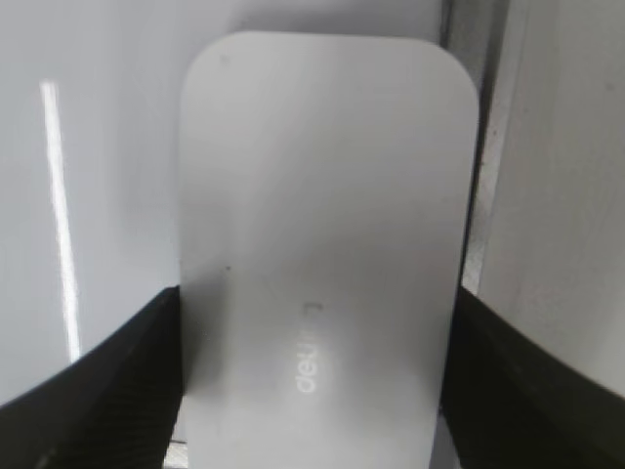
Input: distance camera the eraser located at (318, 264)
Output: Roughly 10.0 centimeters.
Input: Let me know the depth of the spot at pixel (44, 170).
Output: Roughly 13.9 centimeters.
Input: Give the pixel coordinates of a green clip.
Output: No green clip visible.
